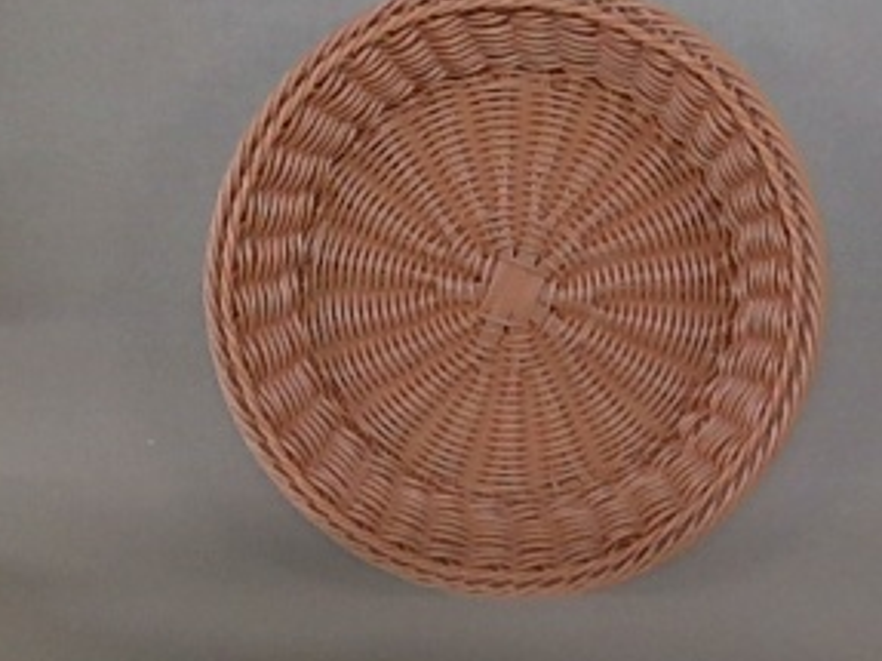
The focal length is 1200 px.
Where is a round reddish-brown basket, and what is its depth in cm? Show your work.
Location: (517, 275)
Edges: (207, 282), (822, 282)
Span in the image = 822 − 207 = 615 px
Actual span ≈ 29.0 cm
Depth = focal length × actual span / span in the image = 1200 × 29.0 / 615 = 56.6 cm
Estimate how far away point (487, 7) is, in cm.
54.2
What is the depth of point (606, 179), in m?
0.595
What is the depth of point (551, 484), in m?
0.621
